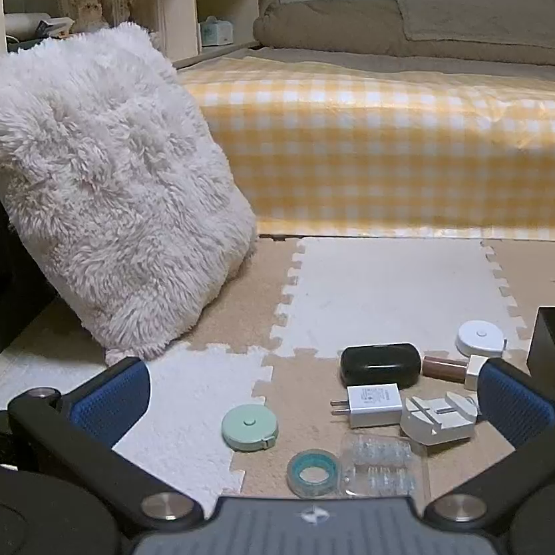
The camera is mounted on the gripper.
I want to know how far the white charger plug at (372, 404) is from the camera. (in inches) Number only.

16.4

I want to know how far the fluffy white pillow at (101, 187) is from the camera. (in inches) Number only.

18.2

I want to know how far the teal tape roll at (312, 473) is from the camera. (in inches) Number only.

14.7

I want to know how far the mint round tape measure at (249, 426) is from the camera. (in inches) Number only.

16.1

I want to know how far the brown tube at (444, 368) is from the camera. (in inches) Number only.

18.4

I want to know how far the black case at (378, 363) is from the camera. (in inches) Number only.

18.2

